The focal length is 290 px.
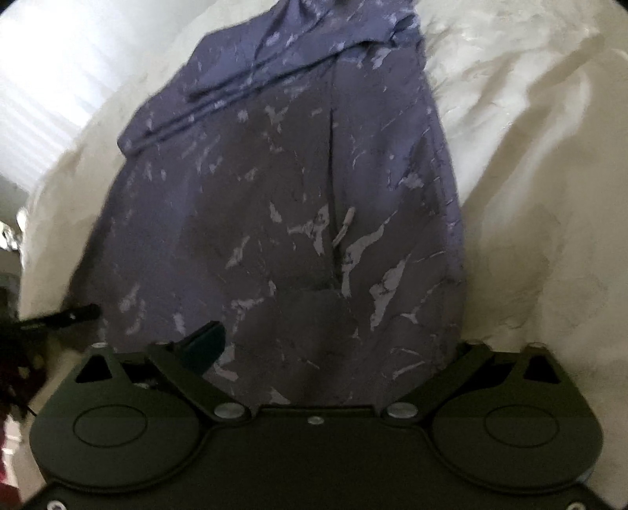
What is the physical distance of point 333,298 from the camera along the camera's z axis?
12.3cm

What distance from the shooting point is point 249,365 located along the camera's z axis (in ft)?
0.420

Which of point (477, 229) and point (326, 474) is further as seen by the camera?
point (477, 229)

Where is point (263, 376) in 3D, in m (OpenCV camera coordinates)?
(-0.025, 0.052, 0.123)

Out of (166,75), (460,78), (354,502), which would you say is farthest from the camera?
(166,75)

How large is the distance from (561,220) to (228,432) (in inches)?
5.97

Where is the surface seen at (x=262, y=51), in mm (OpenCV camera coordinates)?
(-63, -236, 265)

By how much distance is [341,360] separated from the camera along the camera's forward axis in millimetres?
112

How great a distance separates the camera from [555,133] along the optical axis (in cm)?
11.8

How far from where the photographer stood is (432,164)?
0.128 m

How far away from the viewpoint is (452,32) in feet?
0.631

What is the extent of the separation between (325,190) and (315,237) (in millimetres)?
26

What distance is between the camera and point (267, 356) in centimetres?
12.6

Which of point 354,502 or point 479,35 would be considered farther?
point 479,35

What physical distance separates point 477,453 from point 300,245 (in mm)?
112

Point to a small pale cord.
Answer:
(344, 230)

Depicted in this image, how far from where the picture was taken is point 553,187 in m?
0.110

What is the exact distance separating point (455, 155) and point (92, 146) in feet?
2.499
